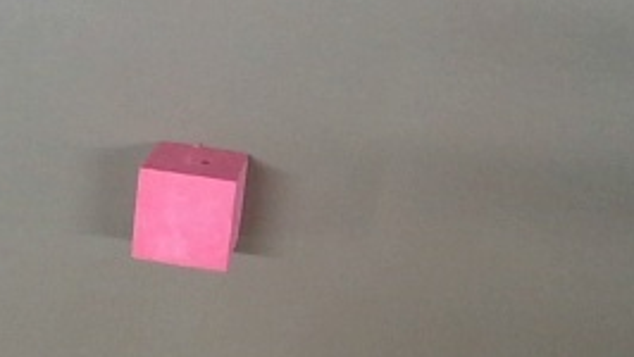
Operator: What's the z-distance of the pinkish-red cube from the camera? Use mm. It may not be in the frame, in which case answer "absent".
Robot: 559 mm
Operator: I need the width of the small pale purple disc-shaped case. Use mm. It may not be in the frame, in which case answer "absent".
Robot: absent
